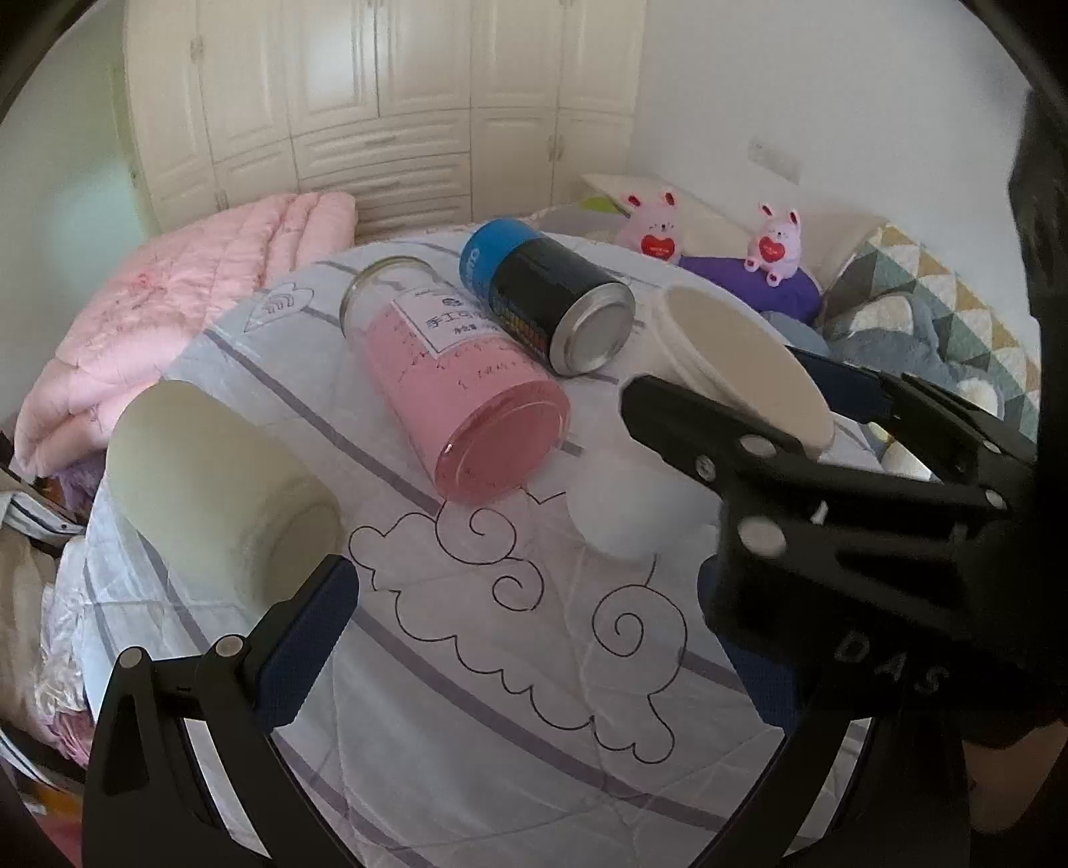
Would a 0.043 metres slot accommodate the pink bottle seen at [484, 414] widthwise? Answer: No
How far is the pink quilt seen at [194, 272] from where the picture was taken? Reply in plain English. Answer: It's roughly 0.717 metres from the lens.
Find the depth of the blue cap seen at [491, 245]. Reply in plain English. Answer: About 0.247 metres.
